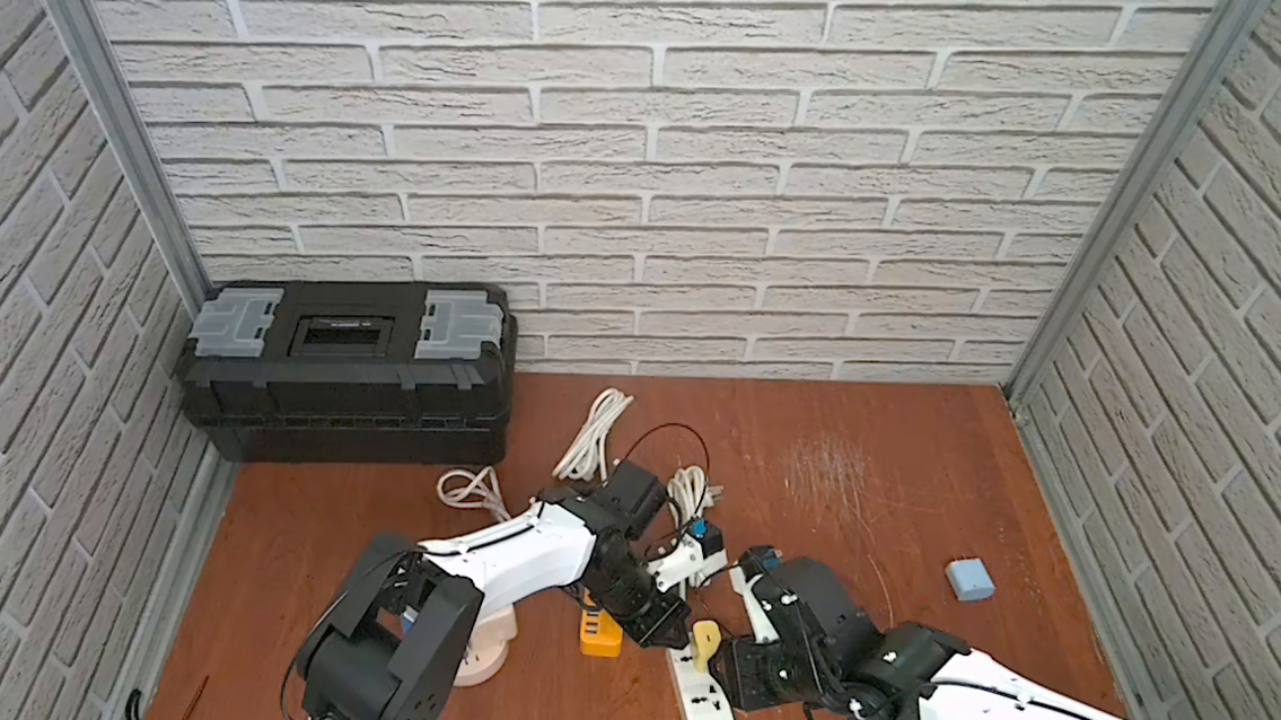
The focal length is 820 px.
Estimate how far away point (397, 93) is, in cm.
93.1
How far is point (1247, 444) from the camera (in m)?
0.84
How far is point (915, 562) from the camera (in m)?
1.05
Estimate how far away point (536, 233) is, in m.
1.08
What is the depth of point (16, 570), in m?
0.79
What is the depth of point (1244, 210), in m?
0.85
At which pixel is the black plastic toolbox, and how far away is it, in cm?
(268, 371), 100.5 cm
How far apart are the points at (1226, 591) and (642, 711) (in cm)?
63.1
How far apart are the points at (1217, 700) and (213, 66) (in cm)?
129.1
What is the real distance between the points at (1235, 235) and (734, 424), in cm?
60.1
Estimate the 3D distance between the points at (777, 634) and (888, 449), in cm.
58.5
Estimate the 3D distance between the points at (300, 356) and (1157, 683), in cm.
111.3
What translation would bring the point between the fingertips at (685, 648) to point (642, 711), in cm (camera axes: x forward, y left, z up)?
-0.9, 4.9, -6.9
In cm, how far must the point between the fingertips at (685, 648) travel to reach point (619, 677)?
8.6
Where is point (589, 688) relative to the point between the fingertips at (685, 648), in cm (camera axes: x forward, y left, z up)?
0.5, 10.9, -4.8
